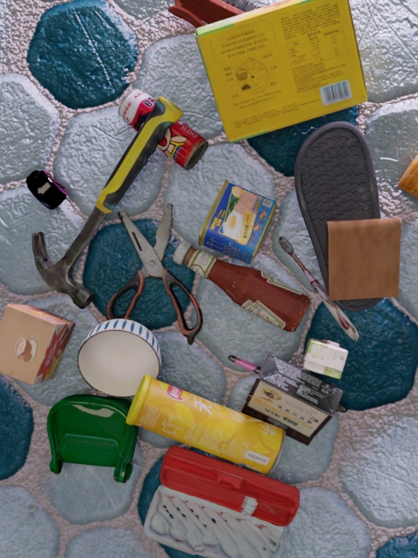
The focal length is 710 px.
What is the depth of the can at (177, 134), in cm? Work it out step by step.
Edges: (124, 97), (200, 158)
Actual span ≈ 14.3 cm
Span in pixels = √((200 − 124)² + (158 − 97)²) = 97 px
Depth = focal length × actual span / span in pixels = 710 × 14.3 / 97 = 104.7 cm
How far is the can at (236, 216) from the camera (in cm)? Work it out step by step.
Edges: (252, 192), (224, 255)
Actual span ≈ 9.8 cm
Span in pixels = √((252 − 224)² + (255 − 192)²) = 69 px
Depth = focal length × actual span / span in pixels = 710 × 9.8 / 69 = 100.8 cm
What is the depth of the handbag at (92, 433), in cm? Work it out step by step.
Edges: (47, 434), (137, 434)
Actual span ≈ 12.9 cm
Span in pixels = 137 − 47 = 90 px
Depth = focal length × actual span / span in pixels = 710 × 12.9 / 90 = 101.8 cm
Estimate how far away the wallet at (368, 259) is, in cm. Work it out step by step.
Edges: (363, 219), (363, 299)
Actual span ≈ 11.0 cm
Span in pixels = 299 − 219 = 80 px
Depth = focal length × actual span / span in pixels = 710 × 11.0 / 80 = 97.6 cm
